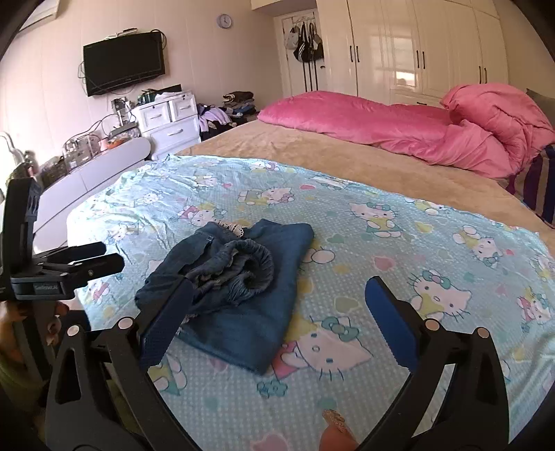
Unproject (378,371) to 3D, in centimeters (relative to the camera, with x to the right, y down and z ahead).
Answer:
(10.2, 15.2, 15.9)

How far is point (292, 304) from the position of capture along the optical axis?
237mm

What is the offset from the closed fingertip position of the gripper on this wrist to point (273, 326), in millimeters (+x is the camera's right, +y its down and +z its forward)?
(-5, 77, 83)

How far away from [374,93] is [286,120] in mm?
1690

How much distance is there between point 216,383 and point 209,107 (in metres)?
2.172

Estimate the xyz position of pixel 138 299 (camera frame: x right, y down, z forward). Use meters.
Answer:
(-0.181, 0.103, 0.223)

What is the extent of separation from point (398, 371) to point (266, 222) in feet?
0.967

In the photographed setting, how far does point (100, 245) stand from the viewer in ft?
0.687

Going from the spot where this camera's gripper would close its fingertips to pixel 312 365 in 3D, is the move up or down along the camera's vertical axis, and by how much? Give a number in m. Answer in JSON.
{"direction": "down", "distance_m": 0.108}

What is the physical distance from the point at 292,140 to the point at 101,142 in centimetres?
149.1

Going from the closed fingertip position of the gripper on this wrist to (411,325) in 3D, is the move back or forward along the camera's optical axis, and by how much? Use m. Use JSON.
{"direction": "back", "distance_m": 0.068}

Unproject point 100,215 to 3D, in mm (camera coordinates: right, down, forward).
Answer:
(-557, -16, 498)

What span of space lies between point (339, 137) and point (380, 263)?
72.0 centimetres

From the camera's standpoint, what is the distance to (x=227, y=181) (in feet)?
1.876

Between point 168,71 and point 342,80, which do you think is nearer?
point 168,71

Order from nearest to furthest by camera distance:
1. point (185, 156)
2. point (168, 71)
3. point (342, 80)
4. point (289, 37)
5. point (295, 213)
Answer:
point (295, 213) → point (185, 156) → point (168, 71) → point (342, 80) → point (289, 37)

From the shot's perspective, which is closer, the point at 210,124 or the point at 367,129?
the point at 367,129

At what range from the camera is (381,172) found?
53.7cm

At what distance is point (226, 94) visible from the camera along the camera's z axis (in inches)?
86.52

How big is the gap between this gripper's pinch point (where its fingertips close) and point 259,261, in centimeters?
14.8

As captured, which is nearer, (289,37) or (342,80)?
(342,80)

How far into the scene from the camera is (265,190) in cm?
50.9

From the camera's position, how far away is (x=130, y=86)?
1263 mm

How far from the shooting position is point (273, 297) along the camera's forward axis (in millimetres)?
243

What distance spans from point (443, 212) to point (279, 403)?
0.440 metres

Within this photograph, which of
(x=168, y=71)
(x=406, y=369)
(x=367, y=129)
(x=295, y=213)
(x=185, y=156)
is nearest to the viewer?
(x=406, y=369)

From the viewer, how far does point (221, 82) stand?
2.095 metres
